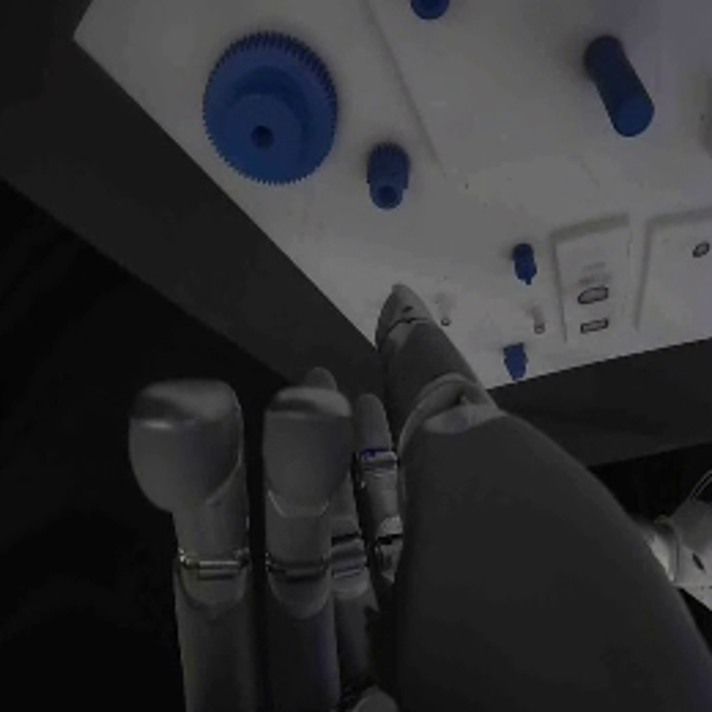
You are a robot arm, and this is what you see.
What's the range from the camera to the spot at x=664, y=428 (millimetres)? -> 431mm
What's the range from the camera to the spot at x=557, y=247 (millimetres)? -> 207mm
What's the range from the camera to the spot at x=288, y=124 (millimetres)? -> 155mm
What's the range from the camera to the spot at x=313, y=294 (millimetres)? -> 275mm
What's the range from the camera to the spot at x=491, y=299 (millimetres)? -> 263mm
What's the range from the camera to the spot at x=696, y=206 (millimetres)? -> 160mm
